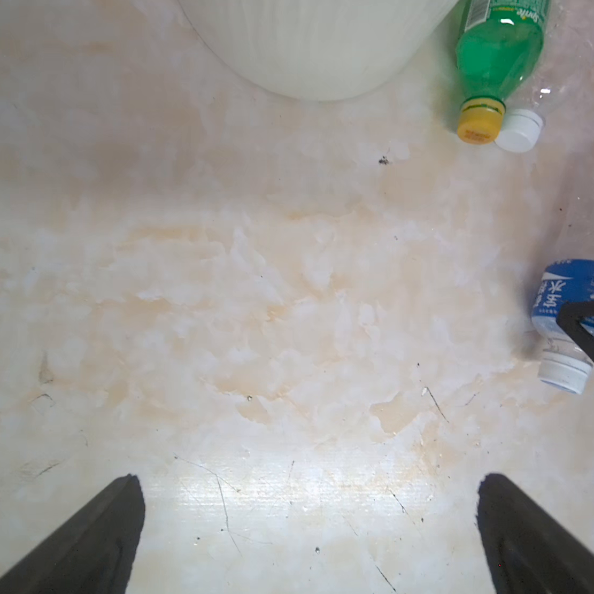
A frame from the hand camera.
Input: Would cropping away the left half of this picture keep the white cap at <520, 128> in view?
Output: yes
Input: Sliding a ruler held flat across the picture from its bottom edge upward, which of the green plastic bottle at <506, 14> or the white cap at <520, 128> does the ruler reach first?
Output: the white cap
